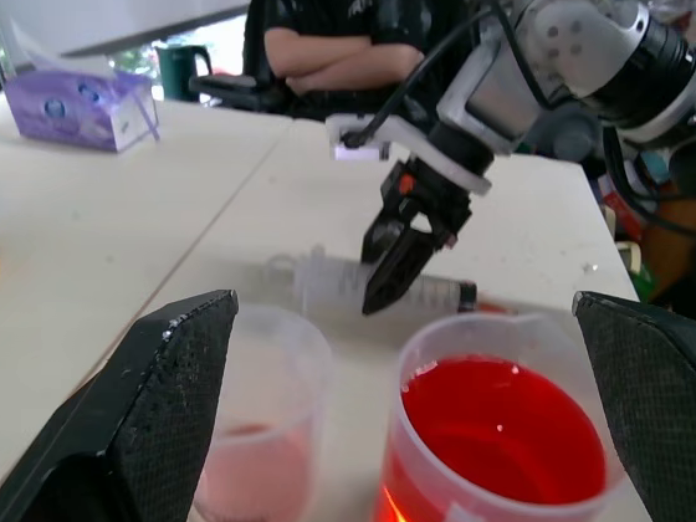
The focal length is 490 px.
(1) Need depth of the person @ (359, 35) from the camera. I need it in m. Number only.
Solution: 1.019
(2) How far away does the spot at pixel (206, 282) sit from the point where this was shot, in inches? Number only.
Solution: 14.8
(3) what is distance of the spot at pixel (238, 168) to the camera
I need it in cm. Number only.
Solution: 55.5
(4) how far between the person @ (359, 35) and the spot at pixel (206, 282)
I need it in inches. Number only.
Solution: 32.1
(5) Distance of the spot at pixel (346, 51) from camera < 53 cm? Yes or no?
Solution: no
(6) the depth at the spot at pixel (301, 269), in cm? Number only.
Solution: 36.3
